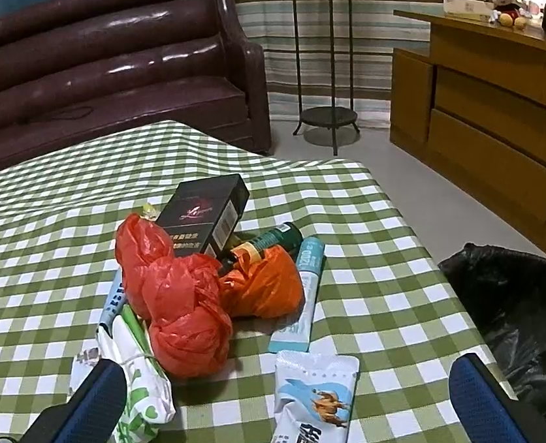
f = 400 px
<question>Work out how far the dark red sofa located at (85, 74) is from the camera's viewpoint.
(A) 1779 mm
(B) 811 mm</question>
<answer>(A) 1779 mm</answer>
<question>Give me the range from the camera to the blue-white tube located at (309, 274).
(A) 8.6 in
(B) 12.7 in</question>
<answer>(A) 8.6 in</answer>
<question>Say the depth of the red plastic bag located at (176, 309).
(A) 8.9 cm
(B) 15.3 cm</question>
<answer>(B) 15.3 cm</answer>
